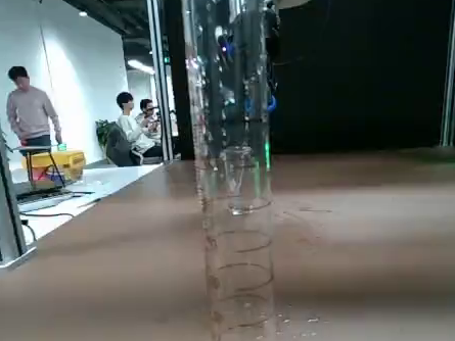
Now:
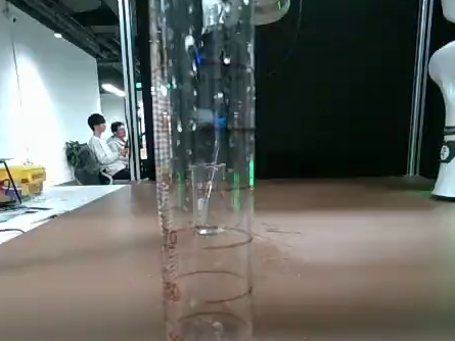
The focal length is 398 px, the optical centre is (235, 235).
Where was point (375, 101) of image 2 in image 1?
[407, 70]
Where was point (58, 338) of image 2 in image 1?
[123, 313]
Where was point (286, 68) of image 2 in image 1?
[315, 41]
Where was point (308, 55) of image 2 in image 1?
[337, 26]
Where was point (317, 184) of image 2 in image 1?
[347, 158]
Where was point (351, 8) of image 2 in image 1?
out of view
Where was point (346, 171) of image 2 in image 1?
[376, 143]
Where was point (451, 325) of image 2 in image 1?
out of view
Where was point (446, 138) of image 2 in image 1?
out of view
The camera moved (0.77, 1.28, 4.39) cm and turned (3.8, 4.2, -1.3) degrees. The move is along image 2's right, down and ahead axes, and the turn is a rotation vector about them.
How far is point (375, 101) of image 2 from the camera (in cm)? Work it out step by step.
In image 1: (407, 70)
Lens distortion: small
Without the rotation = (407, 70) rotated by (-3.8, -4.2, 1.3) degrees = (373, 108)
Disparity in y = 108 − 101 = 7 px, too small to triangulate
Estimated depth ≈ 163.1 cm
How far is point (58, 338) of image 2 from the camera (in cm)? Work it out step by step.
In image 1: (123, 313)
Lens distortion: small
Without the rotation = (123, 313) rotated by (-3.8, -4.2, 1.3) degrees = (87, 340)
Disparity in x = 87 − 58 = 29 px
Pixels from centre = 87 − 235 = -148 px
Depth = (focal length × move right − pixels from centre × move ahead) ÷ disparity = (398 × 0.77 − (-148) × 4.39) ÷ 29 = (306.46 − (-649.72)) ÷ 29 = 956.18 ÷ 29 = 33.0 cm
